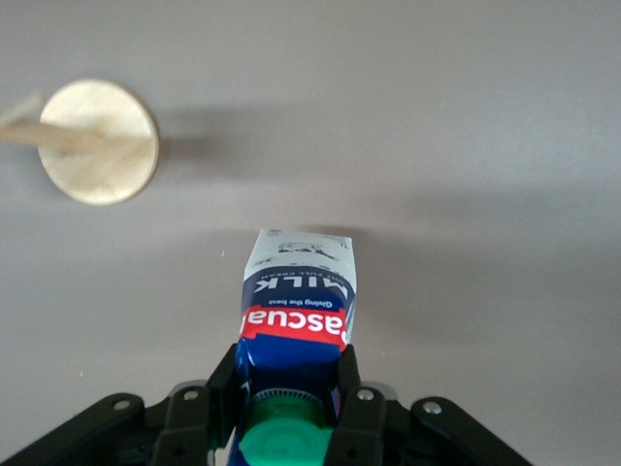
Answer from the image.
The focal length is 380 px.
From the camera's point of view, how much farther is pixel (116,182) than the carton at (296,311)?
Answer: 24.0 cm
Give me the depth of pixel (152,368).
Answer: 43.3 cm
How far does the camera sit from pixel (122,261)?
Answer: 41.5 cm
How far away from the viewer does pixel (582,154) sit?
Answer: 38.2 cm
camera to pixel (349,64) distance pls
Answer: 37.7 cm
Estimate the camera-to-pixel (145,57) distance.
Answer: 38.2 cm
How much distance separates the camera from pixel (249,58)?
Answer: 37.9 cm
